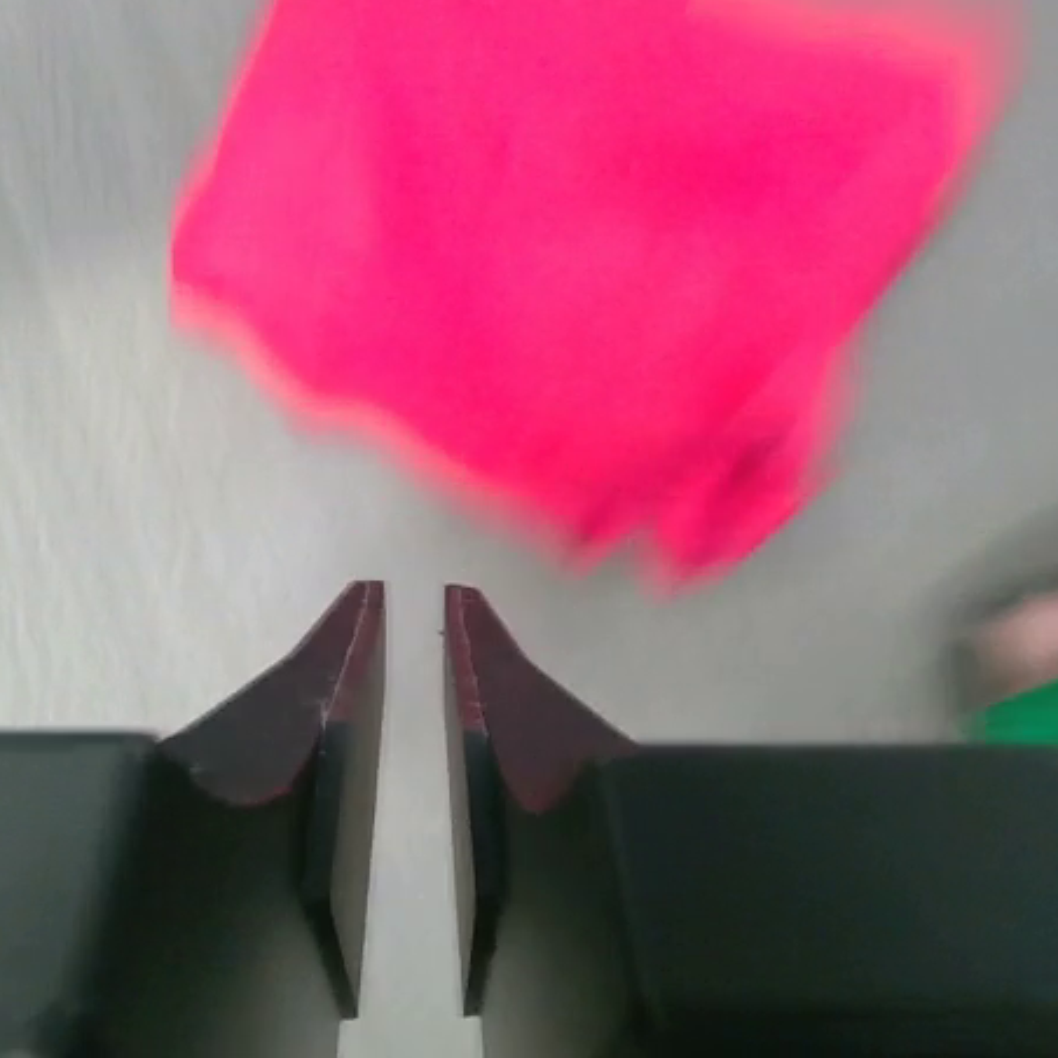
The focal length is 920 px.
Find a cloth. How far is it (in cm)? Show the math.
Position in the image: (551, 209)
Endpoints: (255, 44), (864, 311)
Size in the image = √((864 − 255)² + (311 − 44)²) = 665 px
True size ≈ 17.4 cm
Depth = focal length × true size ÷ size in the image = 920 × 17.4 ÷ 665 = 24.1 cm
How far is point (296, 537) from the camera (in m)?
0.282
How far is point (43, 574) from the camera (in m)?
0.286
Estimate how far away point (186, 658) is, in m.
0.285
